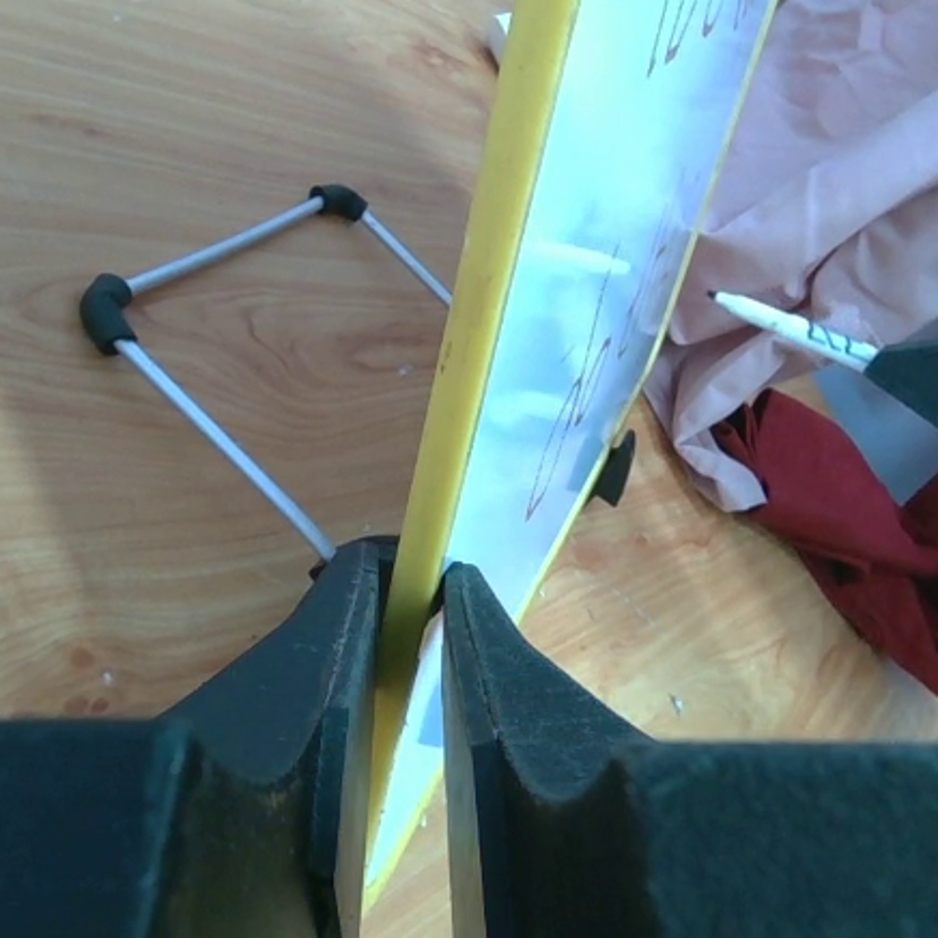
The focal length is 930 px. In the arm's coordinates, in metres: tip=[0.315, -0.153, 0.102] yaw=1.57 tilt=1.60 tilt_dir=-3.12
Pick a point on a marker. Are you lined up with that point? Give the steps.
Marker: pixel (831, 353)
Going straight down, the gripper lands at: (409, 576)
Error right in the image: about 0.193 m
Error up in the image: about 0.183 m
Image right, in the arm's axes = (cos(yaw), sin(yaw)) = (cos(1.57), sin(1.57)) = (0.001, 1.000)
Image up, in the arm's axes = (-sin(yaw), cos(yaw)) = (-1.000, 0.001)
Move = error right * image right + error up * image up = 0.193 * (0.001, 1.000) + 0.183 * (-1.000, 0.001) = (-0.183, 0.193) m
Target = tip + move = (0.315, -0.153) + (-0.183, 0.193) = (0.132, 0.040) m
Length of the move = sqrt((-0.183)^2 + 0.193^2) = 0.266 m
Lined up (within 0.02 m)? 0.266 >= 0.02, so no
